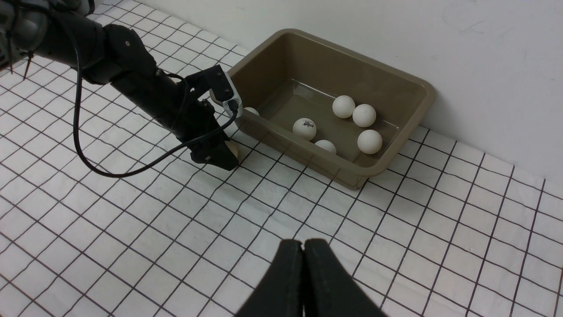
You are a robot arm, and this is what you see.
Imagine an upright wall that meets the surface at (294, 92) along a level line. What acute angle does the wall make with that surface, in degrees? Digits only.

89

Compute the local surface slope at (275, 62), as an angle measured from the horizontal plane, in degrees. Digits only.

80

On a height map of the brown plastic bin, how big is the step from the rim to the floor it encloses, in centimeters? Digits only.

9.7

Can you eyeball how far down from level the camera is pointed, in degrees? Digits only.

49

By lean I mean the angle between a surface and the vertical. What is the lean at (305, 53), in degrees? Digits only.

4

